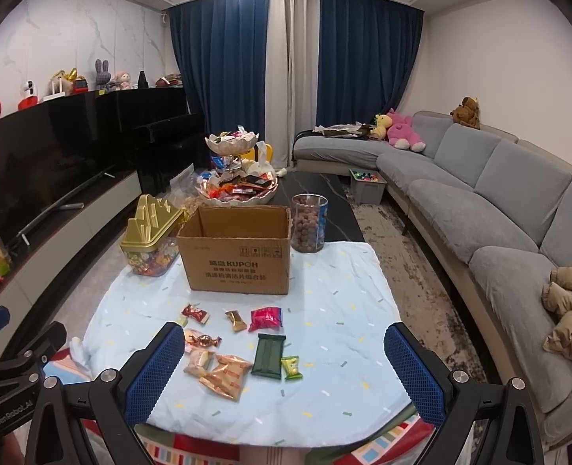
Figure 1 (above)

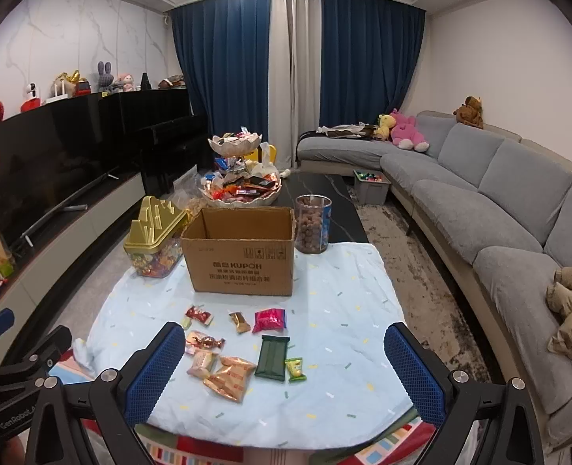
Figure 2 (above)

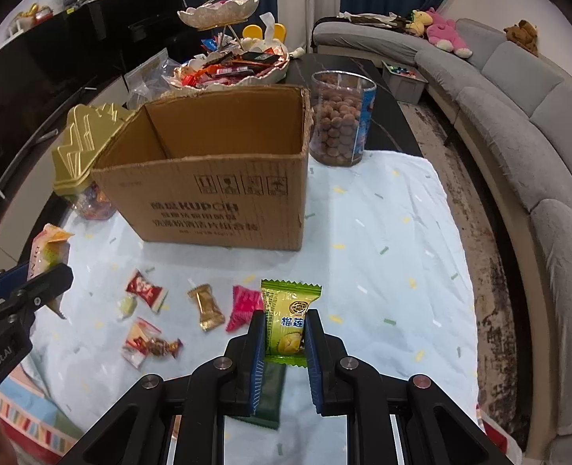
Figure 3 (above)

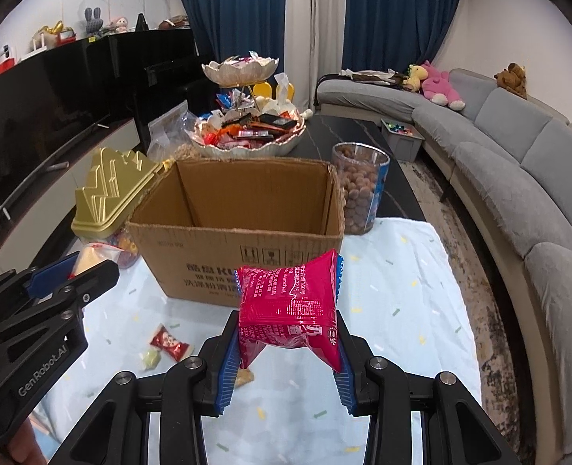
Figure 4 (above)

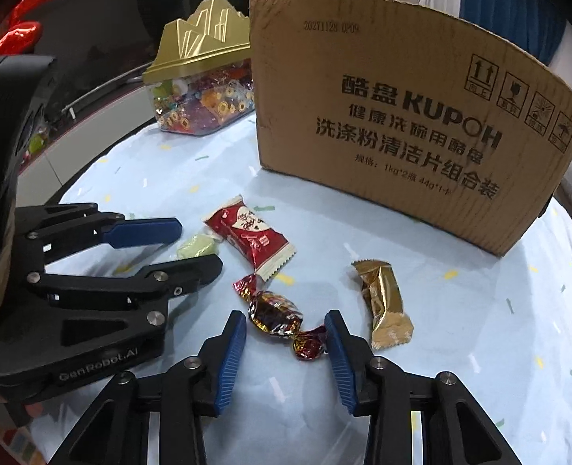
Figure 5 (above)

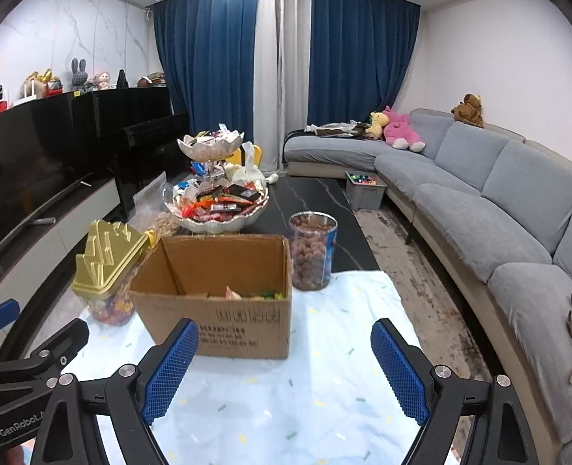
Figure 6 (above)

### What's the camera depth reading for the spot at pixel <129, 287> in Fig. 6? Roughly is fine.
292 millimetres

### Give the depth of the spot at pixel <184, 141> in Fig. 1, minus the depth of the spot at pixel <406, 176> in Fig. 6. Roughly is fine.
802 millimetres

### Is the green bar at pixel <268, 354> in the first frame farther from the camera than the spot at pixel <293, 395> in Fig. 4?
yes

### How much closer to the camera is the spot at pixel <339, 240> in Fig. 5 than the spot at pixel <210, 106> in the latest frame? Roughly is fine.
2155 millimetres

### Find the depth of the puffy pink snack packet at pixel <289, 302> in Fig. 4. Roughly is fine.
93 millimetres

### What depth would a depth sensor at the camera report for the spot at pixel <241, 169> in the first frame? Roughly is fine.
1193 millimetres

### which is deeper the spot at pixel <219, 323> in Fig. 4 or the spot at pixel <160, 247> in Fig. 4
the spot at pixel <219, 323> in Fig. 4

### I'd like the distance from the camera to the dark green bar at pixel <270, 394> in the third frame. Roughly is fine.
206 millimetres

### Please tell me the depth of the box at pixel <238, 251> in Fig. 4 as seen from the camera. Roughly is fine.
235 millimetres

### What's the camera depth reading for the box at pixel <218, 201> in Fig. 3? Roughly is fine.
228 millimetres

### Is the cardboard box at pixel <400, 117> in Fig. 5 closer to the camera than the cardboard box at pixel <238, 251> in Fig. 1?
yes

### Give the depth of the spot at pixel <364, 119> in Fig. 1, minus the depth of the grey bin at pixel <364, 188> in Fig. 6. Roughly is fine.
899 millimetres

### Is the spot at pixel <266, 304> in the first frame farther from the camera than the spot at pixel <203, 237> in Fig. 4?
yes

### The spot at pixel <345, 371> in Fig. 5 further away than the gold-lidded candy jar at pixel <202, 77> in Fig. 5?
no

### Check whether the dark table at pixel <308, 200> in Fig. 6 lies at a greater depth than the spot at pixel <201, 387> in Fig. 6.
yes

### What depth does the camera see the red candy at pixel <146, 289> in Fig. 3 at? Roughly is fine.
264 millimetres

